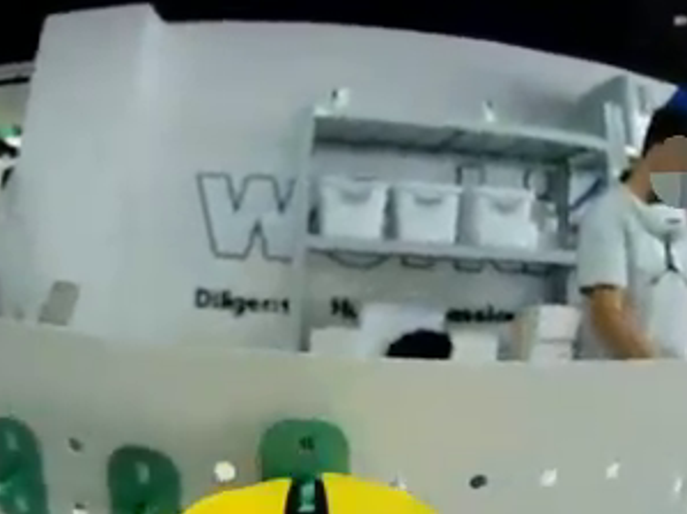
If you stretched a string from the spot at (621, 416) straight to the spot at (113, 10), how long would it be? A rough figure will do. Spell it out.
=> three hundred six centimetres
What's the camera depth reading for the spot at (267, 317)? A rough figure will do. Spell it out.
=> two hundred sixty-three centimetres
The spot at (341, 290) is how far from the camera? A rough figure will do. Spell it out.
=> two hundred sixty-four centimetres
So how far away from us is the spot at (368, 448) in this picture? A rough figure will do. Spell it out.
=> fourteen centimetres
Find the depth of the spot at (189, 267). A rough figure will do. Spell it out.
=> two hundred sixty-two centimetres
